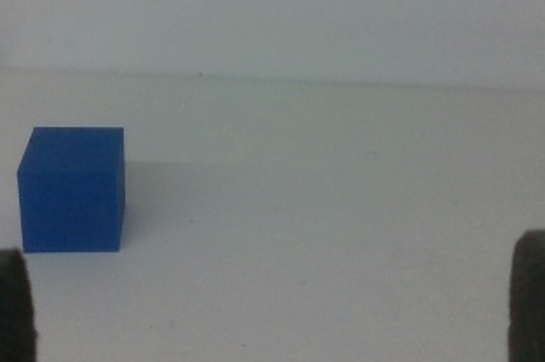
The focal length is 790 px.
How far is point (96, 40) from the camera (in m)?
0.651
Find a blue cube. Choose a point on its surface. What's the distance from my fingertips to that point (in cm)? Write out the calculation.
Where the fingertips would meet: pixel (285, 289), depth ~ 11.9 cm
Blue cube: pixel (72, 164), depth ~ 42.0 cm
Ahead = object depth - fingertip depth = 42.0 - 11.9 = 30.1 cm
Right of the fingertips ~ -10.4 cm
Down from the fingertips ~ 0.6 cm
Distance = sqrt(ahead**2 + right**2 + down**2) = sqrt(30.1**2 + (-10.4)**2 + 0.6**2) = 31.9 cm
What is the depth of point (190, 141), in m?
0.571
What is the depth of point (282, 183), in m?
0.519
